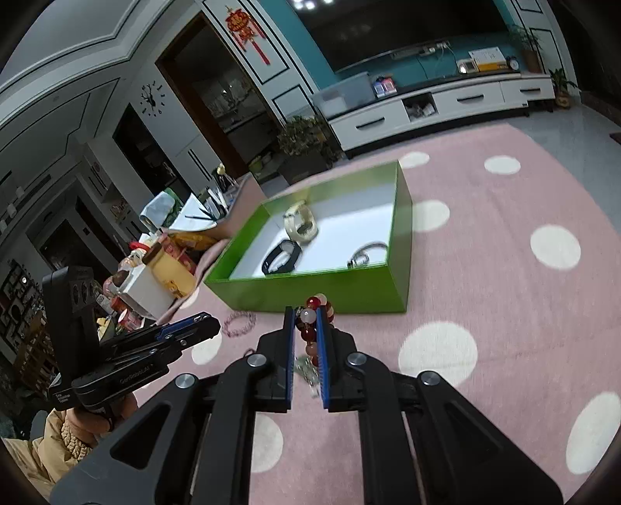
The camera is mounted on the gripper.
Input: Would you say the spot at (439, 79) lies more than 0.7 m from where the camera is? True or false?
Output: True
